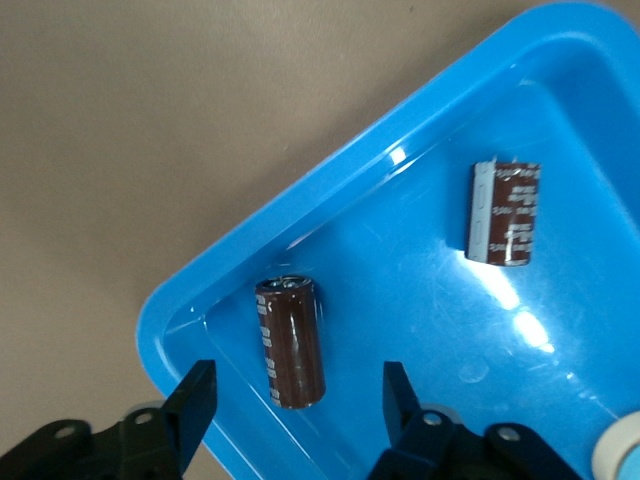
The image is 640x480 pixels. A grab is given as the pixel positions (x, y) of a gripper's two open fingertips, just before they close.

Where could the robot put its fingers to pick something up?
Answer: [[441, 209], [540, 210]]

